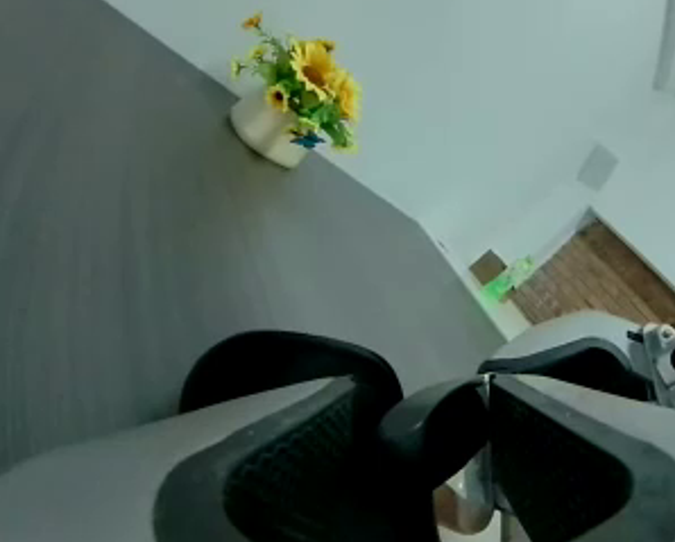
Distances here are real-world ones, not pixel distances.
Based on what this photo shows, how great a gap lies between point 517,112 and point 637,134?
1.008 meters

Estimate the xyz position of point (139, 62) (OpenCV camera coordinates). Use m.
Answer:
(-0.246, -0.230, 0.347)

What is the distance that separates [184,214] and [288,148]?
24.3 cm

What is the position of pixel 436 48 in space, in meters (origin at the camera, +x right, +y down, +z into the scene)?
(0.191, -0.467, 0.603)

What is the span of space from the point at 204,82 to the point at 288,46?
16.2 cm

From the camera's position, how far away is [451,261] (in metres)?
1.060

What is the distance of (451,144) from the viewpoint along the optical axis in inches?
33.78

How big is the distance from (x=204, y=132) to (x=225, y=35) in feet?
0.725

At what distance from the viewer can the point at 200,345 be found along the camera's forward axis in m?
0.202

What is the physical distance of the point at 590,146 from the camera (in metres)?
1.200

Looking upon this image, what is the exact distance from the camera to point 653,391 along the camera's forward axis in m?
0.148

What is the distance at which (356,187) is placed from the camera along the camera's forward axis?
2.542 feet

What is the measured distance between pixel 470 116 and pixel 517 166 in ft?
1.346

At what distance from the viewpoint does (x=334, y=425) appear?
0.337ft

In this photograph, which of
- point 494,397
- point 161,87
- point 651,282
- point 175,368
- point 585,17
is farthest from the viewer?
point 651,282

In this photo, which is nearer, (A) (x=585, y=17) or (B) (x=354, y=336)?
(B) (x=354, y=336)

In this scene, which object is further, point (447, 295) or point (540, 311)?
point (540, 311)

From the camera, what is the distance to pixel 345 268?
1.417 feet

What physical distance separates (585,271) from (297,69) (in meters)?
1.743

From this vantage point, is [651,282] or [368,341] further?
[651,282]

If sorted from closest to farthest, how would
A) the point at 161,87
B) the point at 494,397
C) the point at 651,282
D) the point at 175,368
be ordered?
the point at 494,397 → the point at 175,368 → the point at 161,87 → the point at 651,282

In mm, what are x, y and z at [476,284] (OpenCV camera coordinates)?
(471, 56, 1114)

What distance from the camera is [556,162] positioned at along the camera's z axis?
1.182 m
